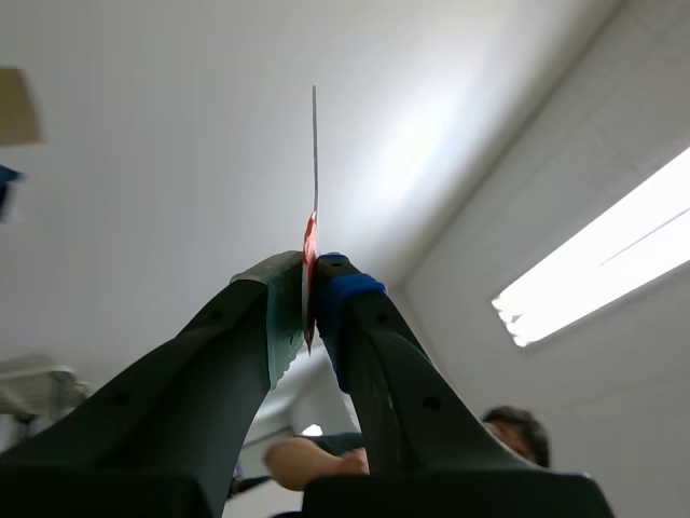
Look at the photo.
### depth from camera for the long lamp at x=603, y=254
57.9 in.

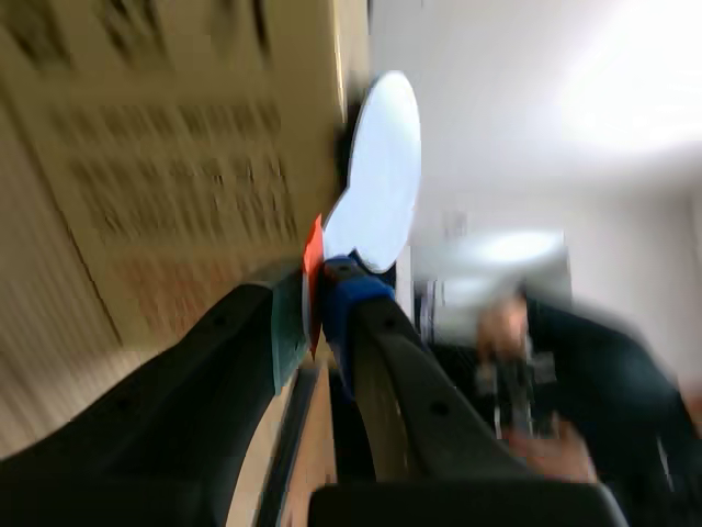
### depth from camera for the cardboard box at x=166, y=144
4.9 in.

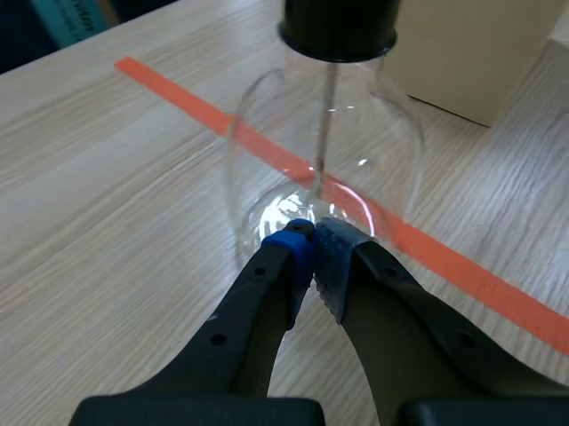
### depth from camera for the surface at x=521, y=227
8.1 in.

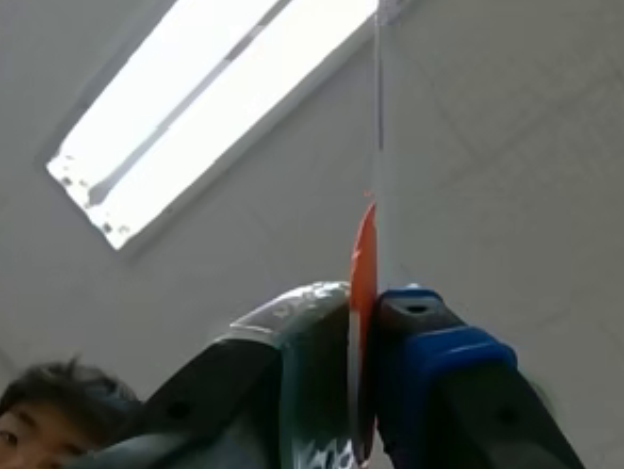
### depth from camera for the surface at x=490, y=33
50.8 in.

